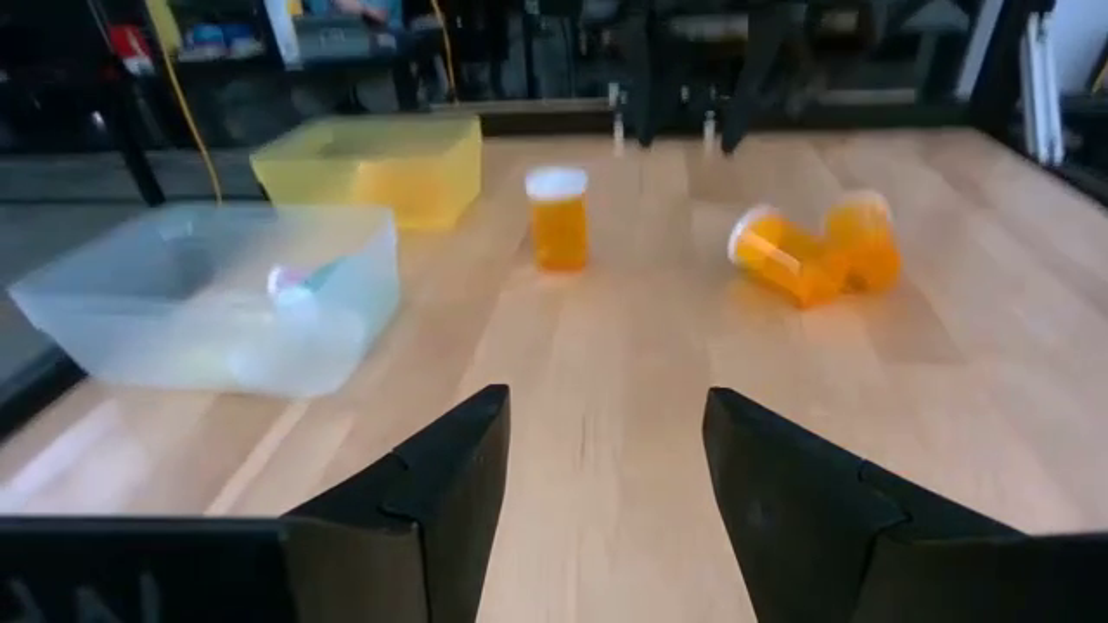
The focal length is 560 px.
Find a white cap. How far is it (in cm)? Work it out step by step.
Pixel: (556, 182)
Edges: (525, 183), (586, 183)
Size in pixels = 586 - 525 = 61 px
Physical size ≈ 4.2 cm
Depth = focal length × physical size / size in pixels = 560 × 4.2 / 61 = 38.6 cm
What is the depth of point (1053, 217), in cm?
45.4
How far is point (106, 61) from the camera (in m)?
2.046
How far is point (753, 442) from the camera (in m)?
0.083
